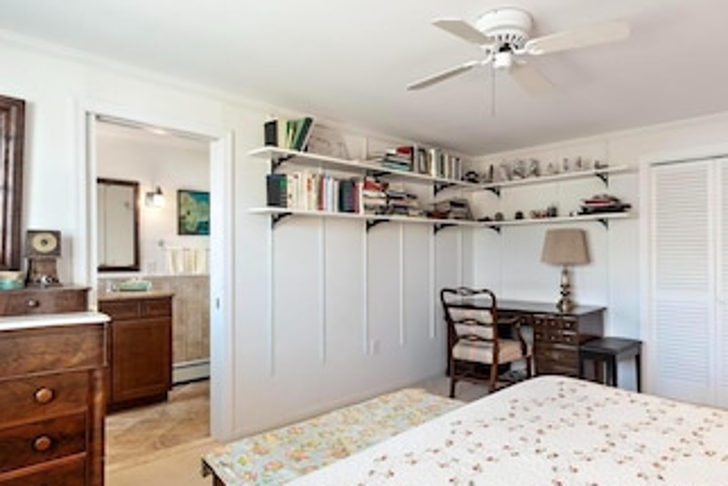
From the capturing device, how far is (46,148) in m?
2.71

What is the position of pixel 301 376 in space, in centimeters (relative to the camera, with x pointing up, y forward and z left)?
(-104, 385, 46)

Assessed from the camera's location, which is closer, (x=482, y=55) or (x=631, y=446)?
(x=631, y=446)

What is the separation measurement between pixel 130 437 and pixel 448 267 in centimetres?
318

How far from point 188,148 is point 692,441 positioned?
16.7ft

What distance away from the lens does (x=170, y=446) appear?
333cm

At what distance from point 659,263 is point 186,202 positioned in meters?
4.63

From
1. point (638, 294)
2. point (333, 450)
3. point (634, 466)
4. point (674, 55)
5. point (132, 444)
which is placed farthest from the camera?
point (638, 294)

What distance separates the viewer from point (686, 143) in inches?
151

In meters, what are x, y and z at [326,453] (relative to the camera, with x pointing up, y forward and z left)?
(-0.87, 2.03, 0.14)

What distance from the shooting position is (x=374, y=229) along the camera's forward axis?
4.42 metres

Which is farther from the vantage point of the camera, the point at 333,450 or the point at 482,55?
the point at 482,55

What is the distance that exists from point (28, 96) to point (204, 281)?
2.73m

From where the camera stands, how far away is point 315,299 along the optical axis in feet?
13.0

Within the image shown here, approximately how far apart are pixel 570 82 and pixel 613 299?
2.16 metres

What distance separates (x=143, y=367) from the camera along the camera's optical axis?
4.16 metres

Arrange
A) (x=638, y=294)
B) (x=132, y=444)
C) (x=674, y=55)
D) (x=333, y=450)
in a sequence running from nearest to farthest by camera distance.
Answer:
(x=333, y=450) < (x=674, y=55) < (x=132, y=444) < (x=638, y=294)

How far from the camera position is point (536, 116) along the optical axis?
376cm

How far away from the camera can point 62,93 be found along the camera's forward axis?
109 inches

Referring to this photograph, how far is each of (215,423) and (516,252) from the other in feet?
10.6

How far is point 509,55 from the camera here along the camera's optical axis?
2246 millimetres

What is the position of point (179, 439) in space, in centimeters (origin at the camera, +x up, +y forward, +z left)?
(-136, 345, 125)

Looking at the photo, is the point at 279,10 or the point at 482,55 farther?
the point at 482,55
